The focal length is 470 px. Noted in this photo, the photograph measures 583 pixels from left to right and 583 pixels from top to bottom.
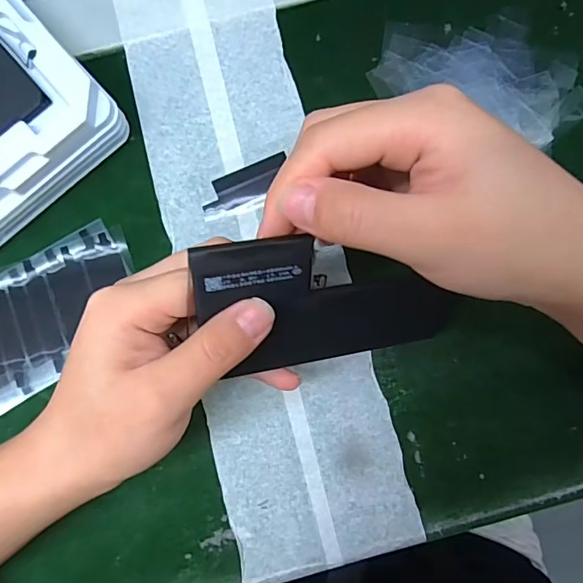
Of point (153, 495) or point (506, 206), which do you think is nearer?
point (506, 206)

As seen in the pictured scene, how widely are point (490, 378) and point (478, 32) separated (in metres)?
0.19

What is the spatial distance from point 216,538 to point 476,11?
320mm

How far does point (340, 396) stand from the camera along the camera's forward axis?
9.44 inches

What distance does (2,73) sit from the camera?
0.805 ft

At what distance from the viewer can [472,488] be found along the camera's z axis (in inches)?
9.08

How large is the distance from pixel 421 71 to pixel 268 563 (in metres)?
0.28

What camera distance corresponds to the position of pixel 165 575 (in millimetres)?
227

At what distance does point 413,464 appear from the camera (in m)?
0.23

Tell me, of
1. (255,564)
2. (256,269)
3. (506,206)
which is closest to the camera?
(506,206)

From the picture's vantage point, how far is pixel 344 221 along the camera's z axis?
0.14 metres

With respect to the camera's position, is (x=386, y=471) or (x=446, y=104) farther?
(x=386, y=471)

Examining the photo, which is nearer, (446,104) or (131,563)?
(446,104)

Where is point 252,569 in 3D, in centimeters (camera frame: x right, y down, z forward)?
(-1.9, 13.8, 22.6)

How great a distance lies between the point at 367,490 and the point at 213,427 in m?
0.09

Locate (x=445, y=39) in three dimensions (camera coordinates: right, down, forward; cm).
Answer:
(8.7, -14.2, 26.7)

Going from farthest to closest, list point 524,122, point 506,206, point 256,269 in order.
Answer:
point 524,122 > point 256,269 > point 506,206

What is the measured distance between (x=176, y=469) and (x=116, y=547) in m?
0.05

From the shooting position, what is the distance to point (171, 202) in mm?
258

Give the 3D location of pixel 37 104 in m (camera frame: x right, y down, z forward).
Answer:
(-0.128, -0.093, 0.241)

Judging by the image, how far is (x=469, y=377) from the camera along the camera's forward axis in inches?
9.42

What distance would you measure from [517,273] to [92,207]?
8.58 inches

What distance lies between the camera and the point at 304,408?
0.24 meters
